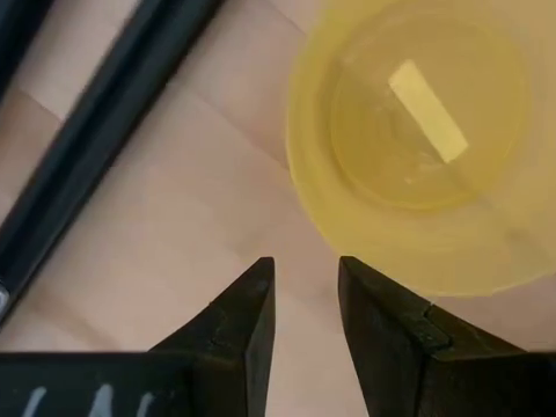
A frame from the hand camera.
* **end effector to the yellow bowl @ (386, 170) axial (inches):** 2.5
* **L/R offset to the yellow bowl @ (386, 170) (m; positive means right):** 0.039
